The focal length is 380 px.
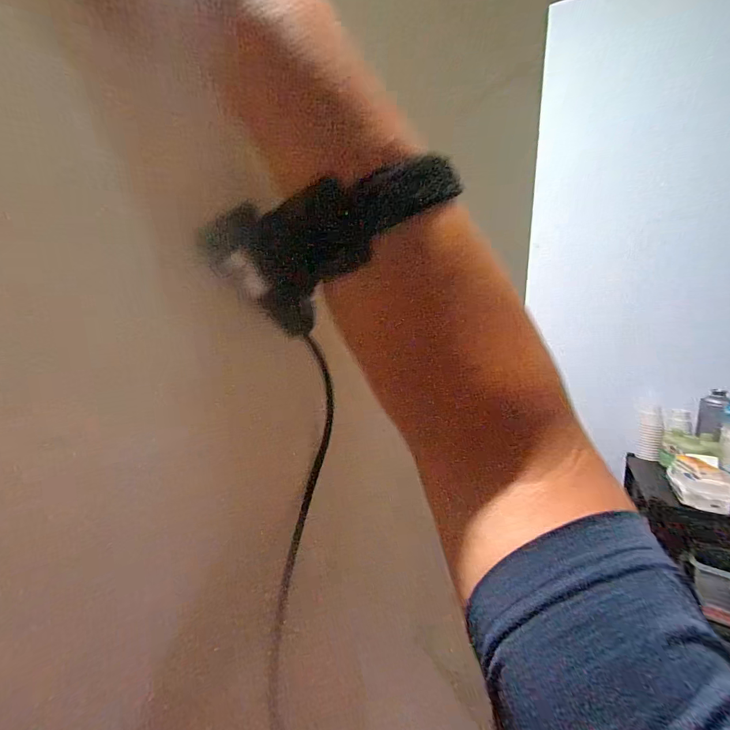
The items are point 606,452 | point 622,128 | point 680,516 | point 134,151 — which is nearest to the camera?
point 134,151

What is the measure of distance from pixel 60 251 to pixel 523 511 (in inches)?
10.49

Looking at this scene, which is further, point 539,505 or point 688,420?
point 688,420

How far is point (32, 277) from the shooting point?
201 millimetres

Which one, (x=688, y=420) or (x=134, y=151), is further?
(x=688, y=420)

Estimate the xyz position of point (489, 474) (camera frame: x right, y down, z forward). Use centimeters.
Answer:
(5.6, 4.9, 17.2)

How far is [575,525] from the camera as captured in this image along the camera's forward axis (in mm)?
158

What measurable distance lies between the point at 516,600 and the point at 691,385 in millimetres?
1322

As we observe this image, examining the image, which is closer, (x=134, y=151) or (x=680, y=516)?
(x=134, y=151)

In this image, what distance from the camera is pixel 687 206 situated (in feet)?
3.23

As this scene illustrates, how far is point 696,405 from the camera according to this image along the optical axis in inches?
43.73

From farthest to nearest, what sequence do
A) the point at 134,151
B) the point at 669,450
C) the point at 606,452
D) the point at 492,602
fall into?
1. the point at 606,452
2. the point at 669,450
3. the point at 134,151
4. the point at 492,602

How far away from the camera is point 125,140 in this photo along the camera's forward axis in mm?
192

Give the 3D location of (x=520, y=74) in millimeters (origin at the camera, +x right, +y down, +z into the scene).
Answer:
(191, -355, 466)

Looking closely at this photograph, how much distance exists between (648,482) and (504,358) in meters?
1.29

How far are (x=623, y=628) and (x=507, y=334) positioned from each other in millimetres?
124

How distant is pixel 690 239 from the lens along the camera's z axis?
1.02m

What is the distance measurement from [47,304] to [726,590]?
1.30m

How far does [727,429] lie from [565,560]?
1.18 m

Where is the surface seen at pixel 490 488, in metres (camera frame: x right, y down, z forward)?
(0.056, 0.055, 0.171)

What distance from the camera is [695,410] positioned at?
44.38 inches

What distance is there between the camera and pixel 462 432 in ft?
0.59

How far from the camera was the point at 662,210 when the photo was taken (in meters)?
1.14
